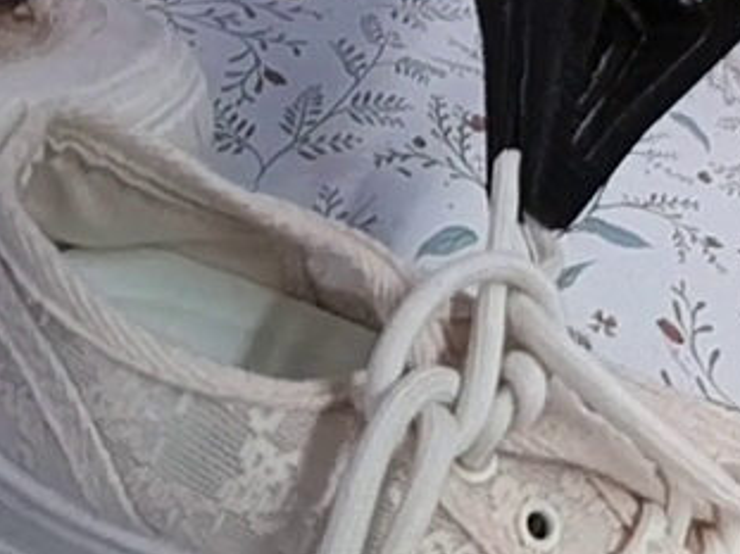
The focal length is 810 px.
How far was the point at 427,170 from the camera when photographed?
0.280 meters

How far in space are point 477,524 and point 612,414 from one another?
2.8 centimetres

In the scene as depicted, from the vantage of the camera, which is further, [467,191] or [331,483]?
[467,191]

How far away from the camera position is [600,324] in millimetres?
247

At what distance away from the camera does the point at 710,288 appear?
0.273 m

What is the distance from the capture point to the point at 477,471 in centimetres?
12.0

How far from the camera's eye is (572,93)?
15.5 cm

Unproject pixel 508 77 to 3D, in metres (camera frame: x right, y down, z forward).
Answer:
(0.028, -0.040, 0.158)

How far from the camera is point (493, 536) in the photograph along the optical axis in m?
0.119

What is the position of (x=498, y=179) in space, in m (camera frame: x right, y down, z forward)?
(0.025, -0.019, 0.154)

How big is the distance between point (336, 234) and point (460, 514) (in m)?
0.050

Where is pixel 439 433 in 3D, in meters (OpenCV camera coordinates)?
(0.009, 0.021, 0.107)

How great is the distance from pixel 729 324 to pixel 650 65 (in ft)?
0.412

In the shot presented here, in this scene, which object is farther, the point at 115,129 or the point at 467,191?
the point at 467,191

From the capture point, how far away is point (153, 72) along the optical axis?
0.203 metres

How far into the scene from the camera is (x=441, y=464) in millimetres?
106

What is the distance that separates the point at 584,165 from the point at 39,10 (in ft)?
0.542

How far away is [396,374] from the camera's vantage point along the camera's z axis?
0.111 m

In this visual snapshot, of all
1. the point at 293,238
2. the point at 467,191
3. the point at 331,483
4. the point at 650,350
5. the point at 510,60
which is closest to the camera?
the point at 331,483

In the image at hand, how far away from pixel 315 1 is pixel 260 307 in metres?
0.234

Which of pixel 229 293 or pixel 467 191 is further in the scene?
pixel 467 191

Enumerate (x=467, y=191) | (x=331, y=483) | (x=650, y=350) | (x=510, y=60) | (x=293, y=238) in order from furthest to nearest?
(x=467, y=191)
(x=650, y=350)
(x=510, y=60)
(x=293, y=238)
(x=331, y=483)

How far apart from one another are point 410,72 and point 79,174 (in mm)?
211
